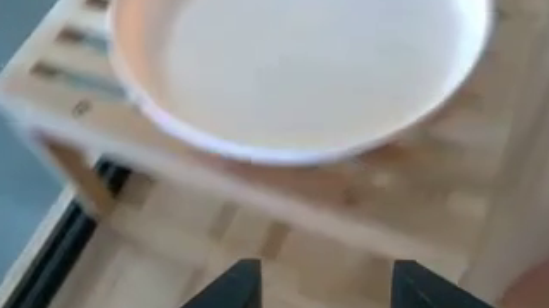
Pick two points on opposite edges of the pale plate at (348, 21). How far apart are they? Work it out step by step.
Actual size ≈ 18.2 cm
Edges: (111, 21), (491, 21)
Size in the image = 491 - 111 = 380 px
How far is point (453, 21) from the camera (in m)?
0.277
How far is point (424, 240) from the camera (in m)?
0.231
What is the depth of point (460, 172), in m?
0.245
